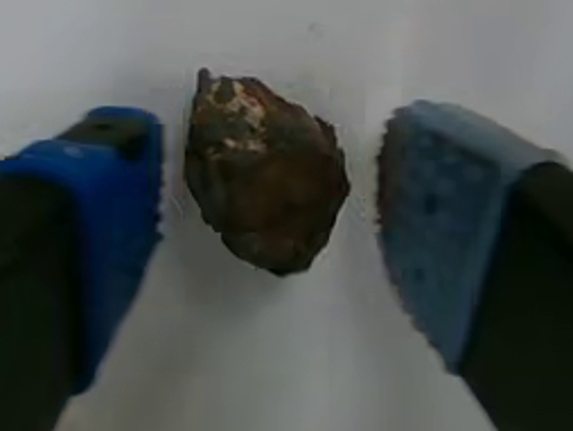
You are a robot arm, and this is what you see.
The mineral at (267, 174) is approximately 2.4 centimeters in width.
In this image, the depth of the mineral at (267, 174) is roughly 12.1 centimeters.
